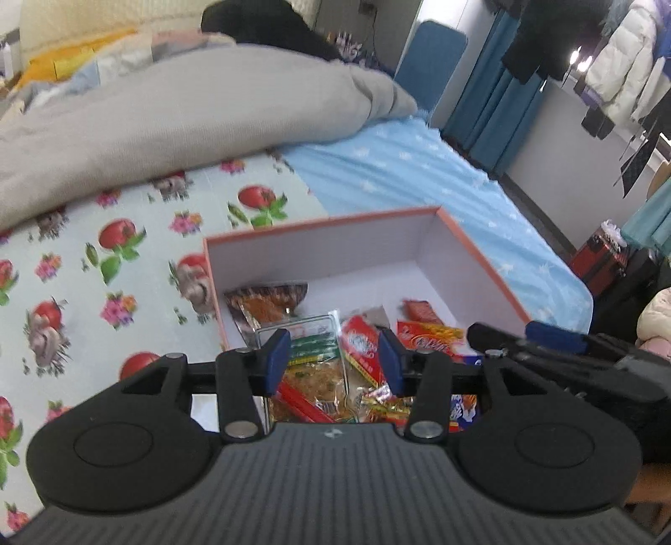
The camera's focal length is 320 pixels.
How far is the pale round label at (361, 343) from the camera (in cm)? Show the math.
Physical span ≈ 4.1 cm
Edge pixels: (350, 332), (374, 356)
Span in the image = √((374 − 350)² + (356 − 332)²) = 34 px
Depth = focal length × physical span / span in the image = 320 × 4.1 / 34 = 38.6 cm
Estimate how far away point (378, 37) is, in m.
1.676
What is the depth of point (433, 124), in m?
2.276
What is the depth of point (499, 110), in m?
1.871
